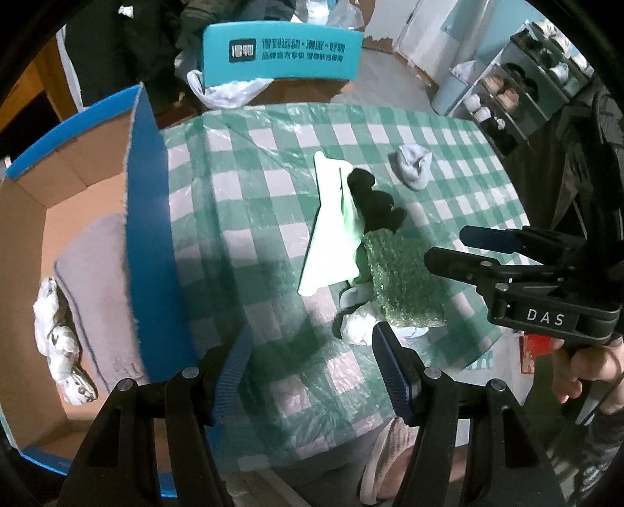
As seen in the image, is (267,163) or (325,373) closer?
(325,373)

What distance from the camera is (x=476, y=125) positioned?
81.0 cm

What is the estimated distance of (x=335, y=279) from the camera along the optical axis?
0.23 m

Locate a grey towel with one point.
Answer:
(98,280)

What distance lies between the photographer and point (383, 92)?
97.3 centimetres

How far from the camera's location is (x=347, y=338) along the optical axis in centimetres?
20.2

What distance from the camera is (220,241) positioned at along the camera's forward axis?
20.7cm

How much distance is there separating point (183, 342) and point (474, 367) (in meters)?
0.87

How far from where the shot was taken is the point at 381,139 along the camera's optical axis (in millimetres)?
313

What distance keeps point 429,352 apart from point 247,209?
244 millimetres

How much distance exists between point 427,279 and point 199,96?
49.3cm

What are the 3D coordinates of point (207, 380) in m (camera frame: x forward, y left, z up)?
(0.069, 0.035, -0.040)

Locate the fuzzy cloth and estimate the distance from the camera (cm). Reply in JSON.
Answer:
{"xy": [401, 280], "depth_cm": 19.6}

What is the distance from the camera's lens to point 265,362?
7.38 inches

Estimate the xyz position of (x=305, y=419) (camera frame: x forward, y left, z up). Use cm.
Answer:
(17.9, 0.4, -13.8)

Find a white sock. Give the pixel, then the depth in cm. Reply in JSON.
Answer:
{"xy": [357, 323], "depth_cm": 19.6}

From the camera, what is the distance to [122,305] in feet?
0.59

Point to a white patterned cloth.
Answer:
(59, 343)

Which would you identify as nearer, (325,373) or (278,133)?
(325,373)

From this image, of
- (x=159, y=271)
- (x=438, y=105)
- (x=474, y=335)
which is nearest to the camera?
(x=159, y=271)

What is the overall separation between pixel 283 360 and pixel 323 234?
0.12 metres
